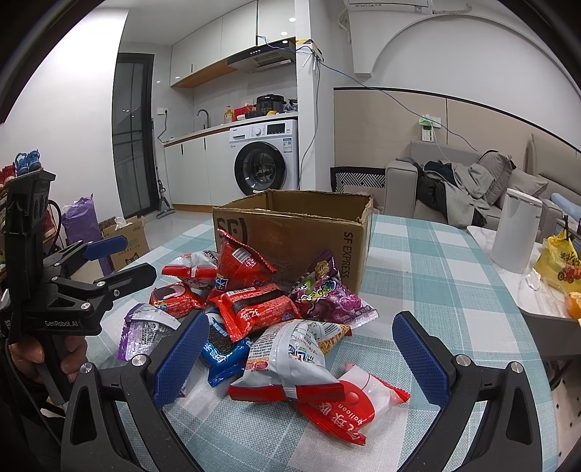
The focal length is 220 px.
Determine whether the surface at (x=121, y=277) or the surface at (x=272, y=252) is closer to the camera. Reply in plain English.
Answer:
The closer one is the surface at (x=121, y=277).
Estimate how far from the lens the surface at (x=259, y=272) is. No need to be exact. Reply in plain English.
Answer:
Looks like 0.2m.
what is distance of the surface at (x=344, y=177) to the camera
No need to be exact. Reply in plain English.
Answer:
About 2.0m.
